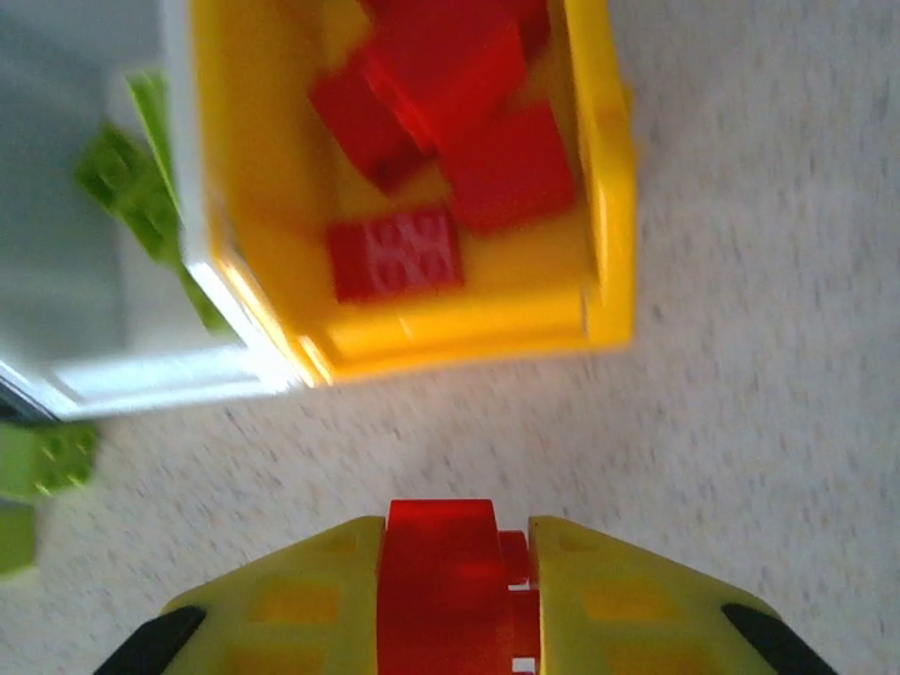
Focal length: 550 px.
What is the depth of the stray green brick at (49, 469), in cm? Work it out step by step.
Real size ~ 3.1 cm
Edges: (49, 426), (49, 494)
Size in the image = 494 - 426 = 68 px
Distance from the camera = focal length * real size / size in the image = 550 * 3.1 / 68 = 25.1 cm
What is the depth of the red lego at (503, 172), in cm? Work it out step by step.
Real size ~ 4.0 cm
Edges: (452, 190), (565, 151)
Size in the image = sqrt((565 - 452)**2 + (190 - 151)**2) = 120 px
Distance from the camera = focal length * real size / size in the image = 550 * 4.0 / 120 = 18.3 cm
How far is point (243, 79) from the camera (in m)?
0.176
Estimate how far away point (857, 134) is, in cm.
19.1
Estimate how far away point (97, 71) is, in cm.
26.5
